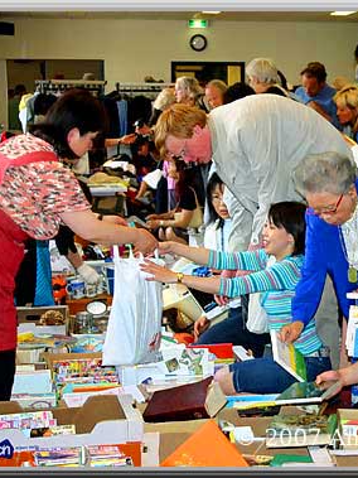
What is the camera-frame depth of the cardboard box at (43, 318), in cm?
450.4
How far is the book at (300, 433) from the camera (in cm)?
274.4
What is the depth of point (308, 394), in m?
3.072
